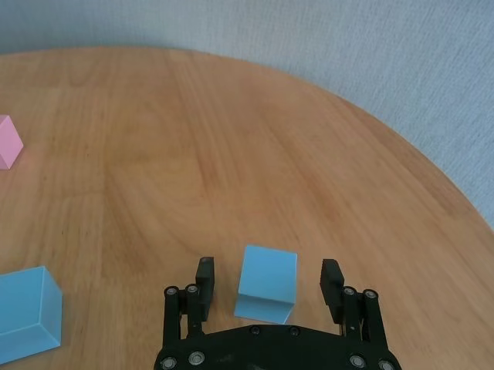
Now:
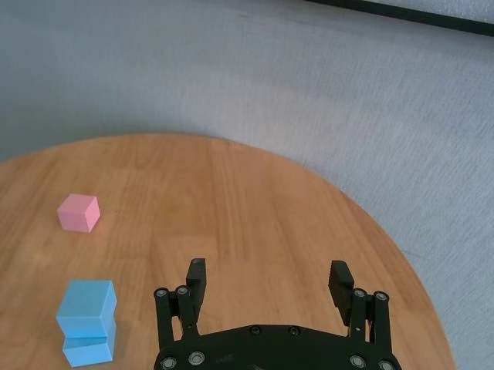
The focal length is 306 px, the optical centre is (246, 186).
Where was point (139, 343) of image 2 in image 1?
[107, 308]
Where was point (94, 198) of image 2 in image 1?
[6, 119]
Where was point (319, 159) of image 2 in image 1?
[307, 63]
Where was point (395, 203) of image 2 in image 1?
[397, 109]
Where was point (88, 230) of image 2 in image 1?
[6, 165]
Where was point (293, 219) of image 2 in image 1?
[290, 129]
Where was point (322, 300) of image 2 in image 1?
[348, 217]
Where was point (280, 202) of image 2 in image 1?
[270, 112]
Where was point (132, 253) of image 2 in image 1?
[79, 189]
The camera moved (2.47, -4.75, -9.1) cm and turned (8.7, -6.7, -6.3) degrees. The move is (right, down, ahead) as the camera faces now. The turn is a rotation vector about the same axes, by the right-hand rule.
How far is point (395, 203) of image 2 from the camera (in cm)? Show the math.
In image 1: (397, 109)
Lens distortion: small
With the camera's turn undone = (397, 109) rotated by (-8.7, 6.7, 6.3) degrees = (446, 173)
Shift in x = 446 - 395 = 51 px
Pixels from centre = 446 - 246 = 200 px
Depth = (focal length * move right - pixels from centre * move ahead) / shift = (306 * 2.47 - 200 * (-9.1)) / 51 = (755.82 - (-1820)) / 51 = 2575.82 / 51 = 50.5 cm
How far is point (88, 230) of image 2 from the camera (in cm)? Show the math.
In image 1: (6, 165)
Lens distortion: small
With the camera's turn undone = (6, 165) rotated by (-8.7, 6.7, 6.3) degrees = (61, 189)
Shift in y = 189 - 230 = -41 px
Pixels from centre = 189 - 186 = 3 px
Depth = (focal length * move down - pixels from centre * move ahead) / shift = (306 * (-4.75) - 3 * (-9.1)) / (-41) = (-1453.5 - (-27.3)) / (-41) = -1426.2 / (-41) = 34.8 cm
